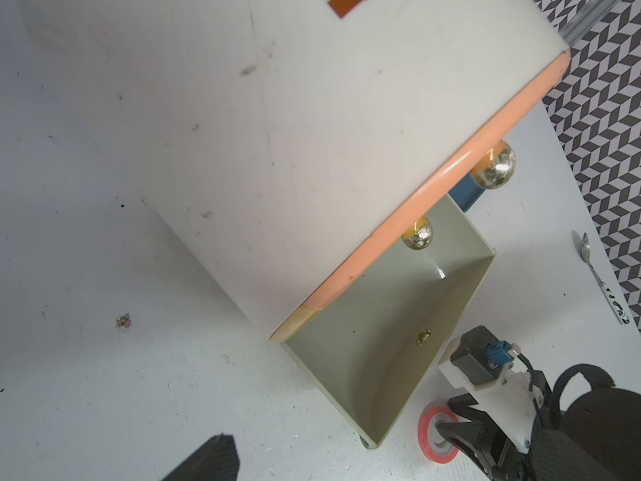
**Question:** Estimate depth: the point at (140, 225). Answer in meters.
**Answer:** 0.293

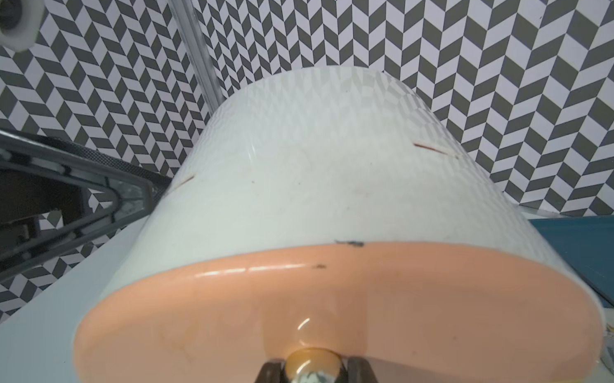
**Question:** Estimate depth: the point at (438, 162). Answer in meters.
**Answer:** 0.112

